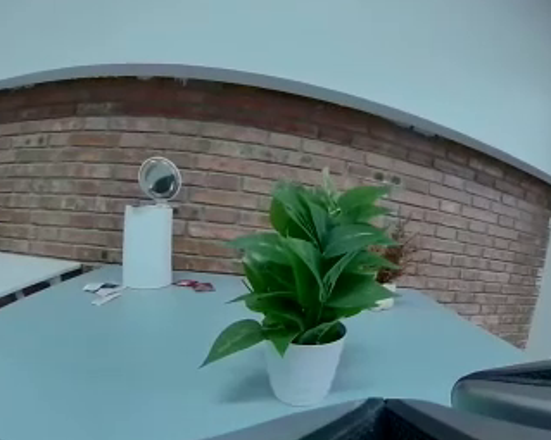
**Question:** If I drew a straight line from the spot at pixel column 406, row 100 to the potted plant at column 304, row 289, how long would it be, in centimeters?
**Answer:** roughly 84.6 cm

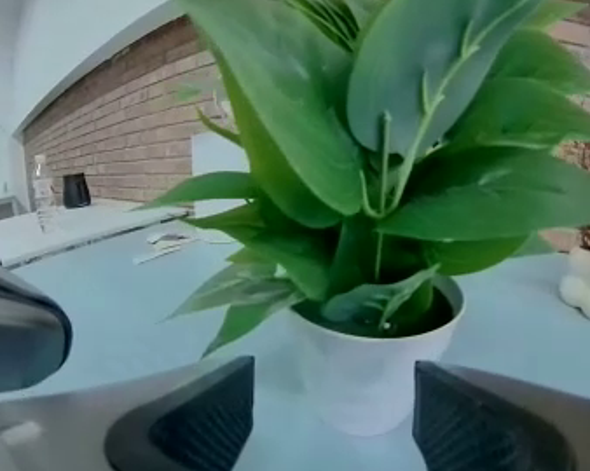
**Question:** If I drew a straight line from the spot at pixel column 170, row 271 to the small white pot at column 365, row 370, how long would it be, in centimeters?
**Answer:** roughly 36.2 cm

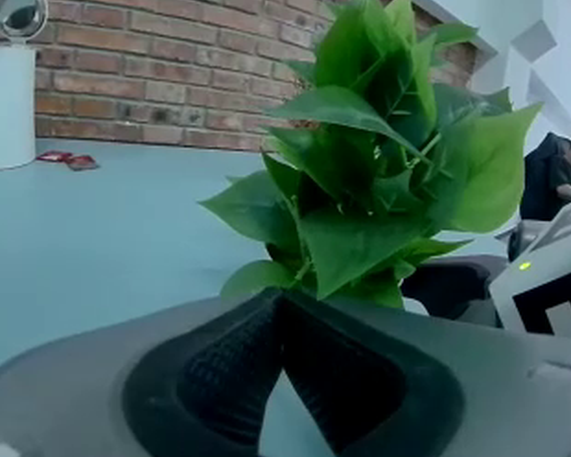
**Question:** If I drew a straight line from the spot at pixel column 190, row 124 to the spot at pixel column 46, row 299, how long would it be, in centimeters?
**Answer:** roughly 60.4 cm

